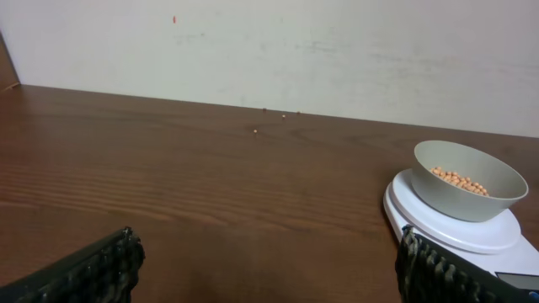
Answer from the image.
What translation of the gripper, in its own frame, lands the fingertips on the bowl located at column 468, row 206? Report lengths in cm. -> Right by 21.0 cm, down by 10.6 cm, forward by 16.2 cm.
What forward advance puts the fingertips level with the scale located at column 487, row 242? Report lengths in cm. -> 14.3 cm.
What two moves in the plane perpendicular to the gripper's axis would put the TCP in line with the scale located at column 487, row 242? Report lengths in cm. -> Right by 22.8 cm, down by 13.8 cm.
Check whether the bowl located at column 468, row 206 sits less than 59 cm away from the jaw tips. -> Yes.
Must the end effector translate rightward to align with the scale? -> Yes.
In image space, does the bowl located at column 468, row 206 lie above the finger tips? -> Yes.
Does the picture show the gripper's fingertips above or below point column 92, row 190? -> Below.
